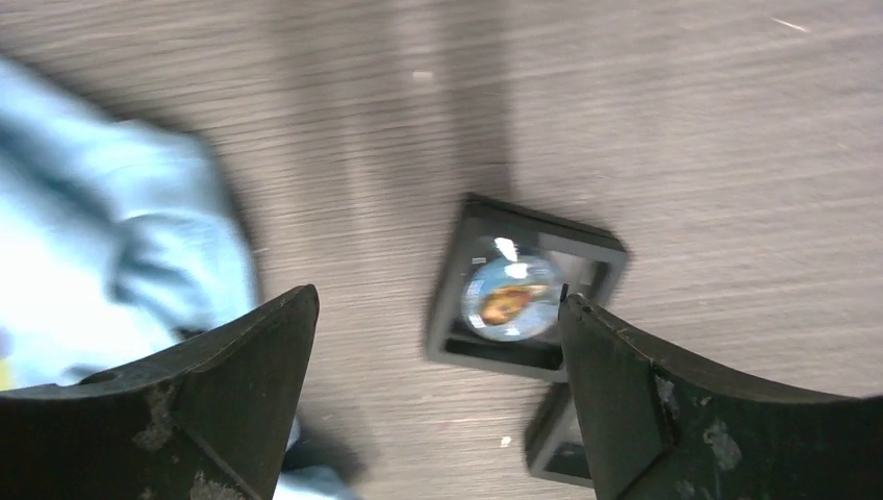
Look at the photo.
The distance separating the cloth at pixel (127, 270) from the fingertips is 0.132 m.
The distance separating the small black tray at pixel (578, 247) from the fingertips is 0.068 m.
